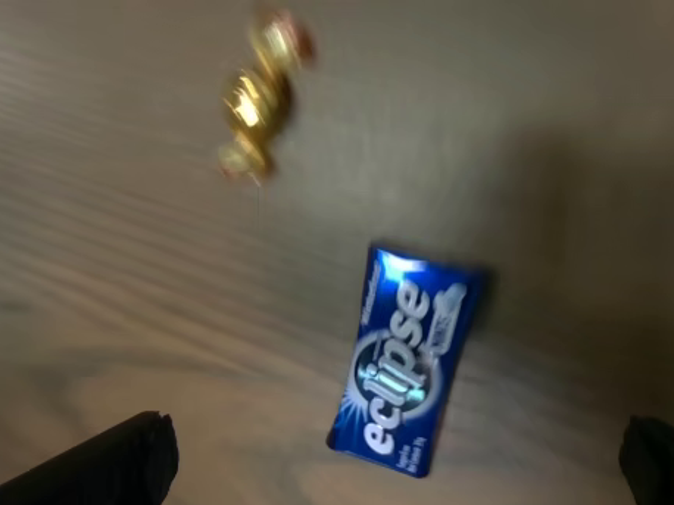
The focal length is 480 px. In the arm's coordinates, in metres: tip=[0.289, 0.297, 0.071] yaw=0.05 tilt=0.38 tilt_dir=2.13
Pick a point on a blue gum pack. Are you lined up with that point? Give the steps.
Blue gum pack: pixel (406, 361)
Where the gripper would land: (442, 334)
Error right in the image: about -0.012 m
Error up in the image: about -0.010 m
Image right, in the arm's axes = (cos(yaw), sin(yaw)) = (cos(0.05), sin(0.05)) = (0.999, 0.050)
Image up, in the arm's axes = (-sin(yaw), cos(yaw)) = (-0.050, 0.999)
Move = error right * image right + error up * image up = -0.012 * (0.999, 0.050) + (-0.010) * (-0.050, 0.999) = (-0.011, -0.011) m
Target = tip + move = (0.289, 0.297) + (-0.011, -0.011) = (0.278, 0.286) m
Distance to move = sqrt((-0.011)^2 + (-0.011)^2) = 0.016 m
Lined up (within 0.02 m)? 0.016 < 0.02, so yes
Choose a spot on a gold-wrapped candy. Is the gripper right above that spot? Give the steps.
Gold-wrapped candy: pixel (261, 96)
Where the gripper would land: (442, 334)
Error right in the image: about -0.069 m
Error up in the image: about 0.079 m
Image right, in the arm's axes = (cos(yaw), sin(yaw)) = (cos(0.05), sin(0.05)) = (0.999, 0.050)
Image up, in the arm's axes = (-sin(yaw), cos(yaw)) = (-0.050, 0.999)
Move = error right * image right + error up * image up = -0.069 * (0.999, 0.050) + 0.079 * (-0.050, 0.999) = (-0.073, 0.075) m
Target = tip + move = (0.289, 0.297) + (-0.073, 0.075) = (0.216, 0.372) m
Distance to move = sqrt((-0.073)^2 + 0.075^2) = 0.105 m
Lined up (within 0.02 m)? 0.105 >= 0.02, so no
